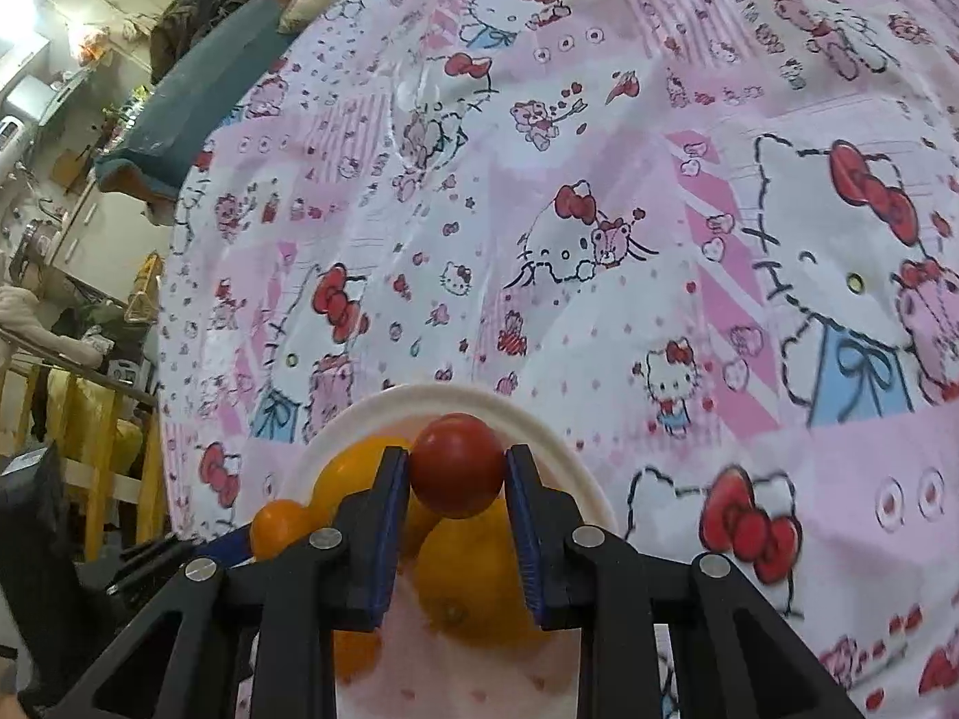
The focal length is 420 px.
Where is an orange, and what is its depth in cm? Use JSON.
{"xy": [467, 575], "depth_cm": 12.6}
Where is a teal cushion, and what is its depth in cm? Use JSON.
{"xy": [200, 102], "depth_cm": 37.8}
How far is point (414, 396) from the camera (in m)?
0.206
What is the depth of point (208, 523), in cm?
25.2
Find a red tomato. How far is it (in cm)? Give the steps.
Location: (457, 465)
Edges: (454, 413), (459, 518)
Size in the image = √((459 - 454)² + (518 - 413)²) = 105 px
Actual size ≈ 3.1 cm
Distance from the camera = focal length · actual size / size in the image = 420 · 3.1 / 105 = 12.4 cm
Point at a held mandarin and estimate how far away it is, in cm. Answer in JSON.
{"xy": [279, 527], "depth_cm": 16.9}
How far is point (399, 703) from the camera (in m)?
0.159
